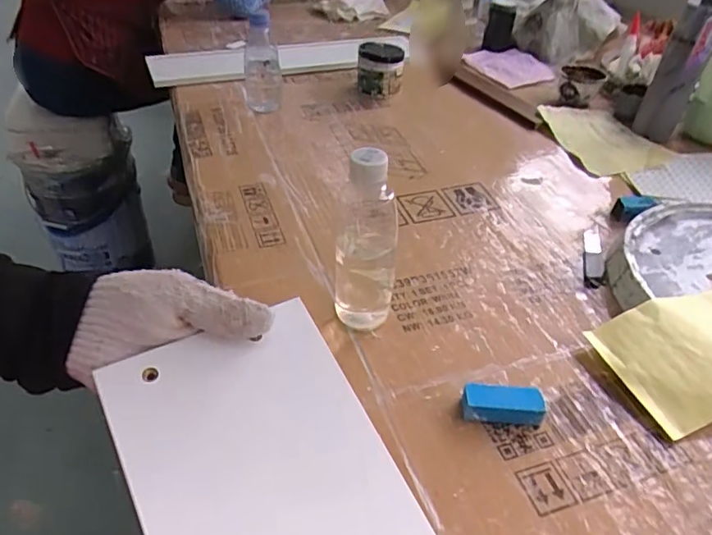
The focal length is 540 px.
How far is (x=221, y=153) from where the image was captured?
739 millimetres

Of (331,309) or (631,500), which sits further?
(331,309)

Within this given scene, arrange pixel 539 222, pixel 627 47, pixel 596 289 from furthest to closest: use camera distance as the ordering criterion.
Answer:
pixel 627 47, pixel 539 222, pixel 596 289

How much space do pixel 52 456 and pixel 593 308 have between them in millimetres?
1133

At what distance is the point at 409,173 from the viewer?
72.4 centimetres

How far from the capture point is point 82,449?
1.16 metres

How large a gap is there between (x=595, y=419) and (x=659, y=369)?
0.08 m

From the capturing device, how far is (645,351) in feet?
1.64

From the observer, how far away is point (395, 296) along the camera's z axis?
564mm

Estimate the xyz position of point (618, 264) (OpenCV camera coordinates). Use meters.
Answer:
(0.285, -0.003, 0.586)

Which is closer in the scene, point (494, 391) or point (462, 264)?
point (494, 391)

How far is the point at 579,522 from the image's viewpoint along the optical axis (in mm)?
405

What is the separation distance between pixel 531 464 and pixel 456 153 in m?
0.47

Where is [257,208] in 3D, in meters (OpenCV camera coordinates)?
(-0.122, -0.073, 0.663)

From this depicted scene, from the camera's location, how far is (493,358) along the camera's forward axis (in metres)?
0.52

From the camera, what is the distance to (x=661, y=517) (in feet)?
1.35

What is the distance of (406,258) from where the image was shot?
59.8cm

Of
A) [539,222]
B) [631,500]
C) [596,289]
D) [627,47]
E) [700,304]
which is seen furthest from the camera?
[627,47]

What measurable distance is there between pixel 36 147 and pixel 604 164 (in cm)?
111.7

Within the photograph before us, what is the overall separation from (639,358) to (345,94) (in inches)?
23.50

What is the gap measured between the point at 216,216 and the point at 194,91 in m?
0.30

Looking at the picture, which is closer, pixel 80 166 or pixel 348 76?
pixel 348 76

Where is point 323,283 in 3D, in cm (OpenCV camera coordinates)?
(-3.5, 1.7, 58.7)
